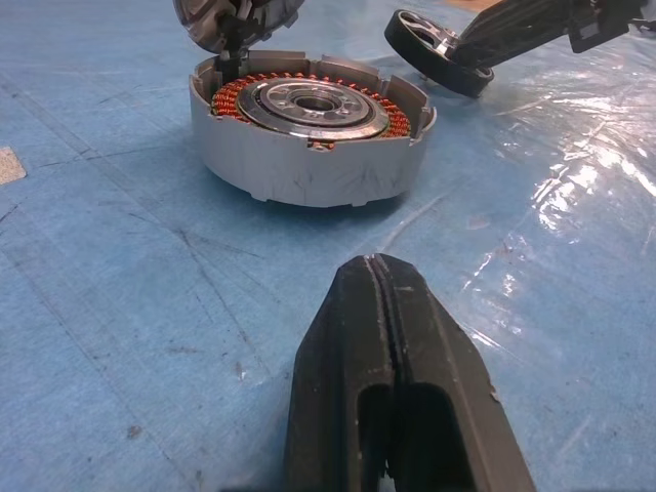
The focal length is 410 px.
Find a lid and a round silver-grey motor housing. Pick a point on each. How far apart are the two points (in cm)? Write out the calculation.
Lid: pixel (229, 26), depth ≈ 16.0 cm
Round silver-grey motor housing: pixel (264, 154), depth ≈ 12.5 cm
Difference across the image ≈ 6.3 cm
Depth difference = 16.0 − 12.5 = 3.5 cm
Straight-line distance = √(difference across the image² + depth difference²) = √(6.3² + 3.5²) = 7.2 cm
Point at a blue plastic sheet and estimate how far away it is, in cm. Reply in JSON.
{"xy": [162, 294], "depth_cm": 11.1}
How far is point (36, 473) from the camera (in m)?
0.075
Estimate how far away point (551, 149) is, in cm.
22.6
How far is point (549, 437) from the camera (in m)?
0.096
